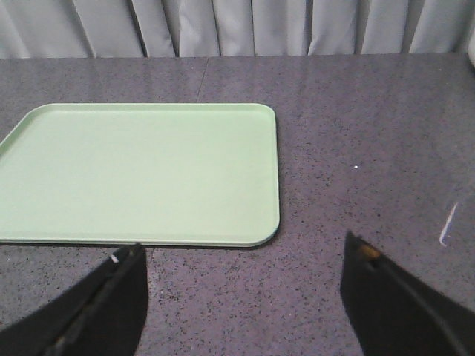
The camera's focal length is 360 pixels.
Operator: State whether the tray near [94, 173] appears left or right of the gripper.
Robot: left
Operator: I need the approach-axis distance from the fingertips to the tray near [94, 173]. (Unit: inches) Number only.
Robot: 12.9
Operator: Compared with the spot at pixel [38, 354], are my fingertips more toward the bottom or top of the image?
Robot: top
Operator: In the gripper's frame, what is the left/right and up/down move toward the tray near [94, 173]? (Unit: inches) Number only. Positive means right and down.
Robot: [-7.1, 3.7]
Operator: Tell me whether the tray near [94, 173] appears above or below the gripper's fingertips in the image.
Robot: above
